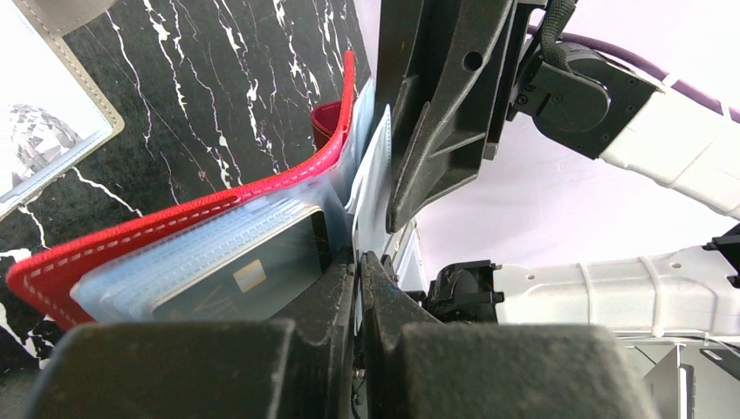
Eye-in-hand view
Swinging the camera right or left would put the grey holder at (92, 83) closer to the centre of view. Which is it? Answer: Left.
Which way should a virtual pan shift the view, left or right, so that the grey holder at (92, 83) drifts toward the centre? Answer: Left.
